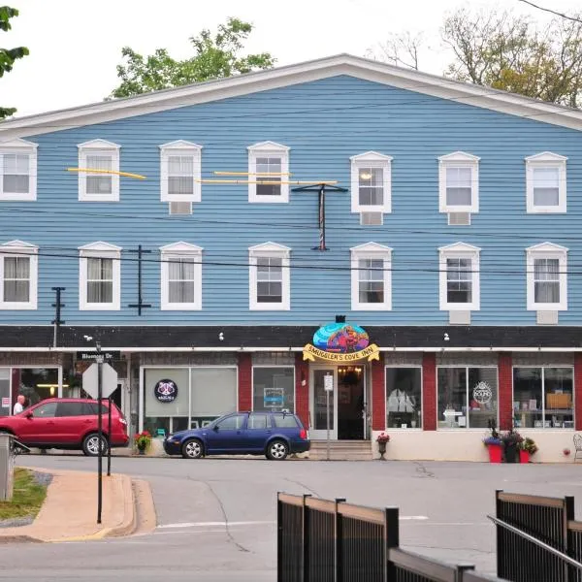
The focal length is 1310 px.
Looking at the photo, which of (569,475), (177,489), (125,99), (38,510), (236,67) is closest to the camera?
(38,510)

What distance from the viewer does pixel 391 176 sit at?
42.8 m

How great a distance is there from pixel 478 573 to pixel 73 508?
18.7m

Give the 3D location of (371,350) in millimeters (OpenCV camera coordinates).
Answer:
(2573, 1895, 41750)

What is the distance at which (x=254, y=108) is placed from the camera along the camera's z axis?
42812 millimetres

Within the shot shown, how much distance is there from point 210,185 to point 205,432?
844 cm

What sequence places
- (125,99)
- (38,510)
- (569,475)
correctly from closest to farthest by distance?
(38,510)
(569,475)
(125,99)

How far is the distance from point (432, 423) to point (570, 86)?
876 inches

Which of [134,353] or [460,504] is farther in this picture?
[134,353]

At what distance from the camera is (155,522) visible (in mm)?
23125

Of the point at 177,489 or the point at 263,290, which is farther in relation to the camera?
the point at 263,290

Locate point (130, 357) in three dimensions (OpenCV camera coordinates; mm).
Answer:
(-5195, 2150, 42531)

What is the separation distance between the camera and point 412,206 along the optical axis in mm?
42719

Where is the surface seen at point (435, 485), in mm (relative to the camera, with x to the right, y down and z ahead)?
(3278, 4426, 29906)

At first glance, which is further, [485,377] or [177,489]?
[485,377]

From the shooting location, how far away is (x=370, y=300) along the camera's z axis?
139ft

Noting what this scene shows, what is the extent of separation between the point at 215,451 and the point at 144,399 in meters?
4.59

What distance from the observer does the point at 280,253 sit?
139 feet

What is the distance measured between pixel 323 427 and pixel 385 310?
4.38 m

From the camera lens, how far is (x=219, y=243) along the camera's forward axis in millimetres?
42500

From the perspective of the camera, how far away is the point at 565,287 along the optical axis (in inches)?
1678

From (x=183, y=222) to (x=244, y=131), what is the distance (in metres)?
3.58

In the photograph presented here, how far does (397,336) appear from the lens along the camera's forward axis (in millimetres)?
42062
